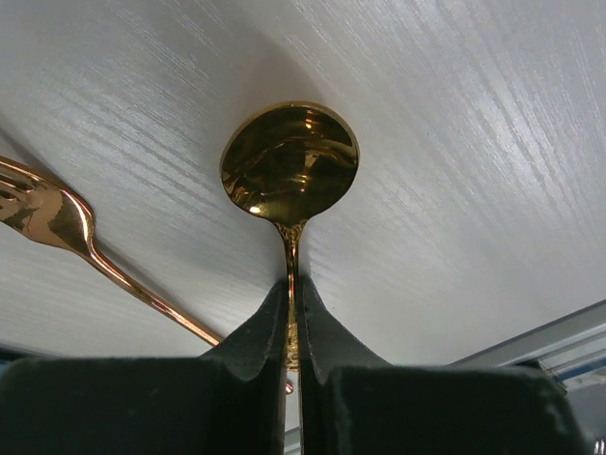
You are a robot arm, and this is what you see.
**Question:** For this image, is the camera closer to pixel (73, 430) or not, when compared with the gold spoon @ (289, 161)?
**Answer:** Yes

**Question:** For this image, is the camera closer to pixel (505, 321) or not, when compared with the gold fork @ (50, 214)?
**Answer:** No

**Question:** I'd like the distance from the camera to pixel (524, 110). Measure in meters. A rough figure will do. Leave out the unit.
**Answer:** 0.10

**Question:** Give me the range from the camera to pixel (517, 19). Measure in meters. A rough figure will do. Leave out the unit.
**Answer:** 0.08

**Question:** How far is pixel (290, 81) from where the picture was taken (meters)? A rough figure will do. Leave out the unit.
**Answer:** 0.09

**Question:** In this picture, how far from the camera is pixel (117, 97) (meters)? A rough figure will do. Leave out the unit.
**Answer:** 0.08

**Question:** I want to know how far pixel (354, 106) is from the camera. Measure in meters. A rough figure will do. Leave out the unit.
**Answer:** 0.09

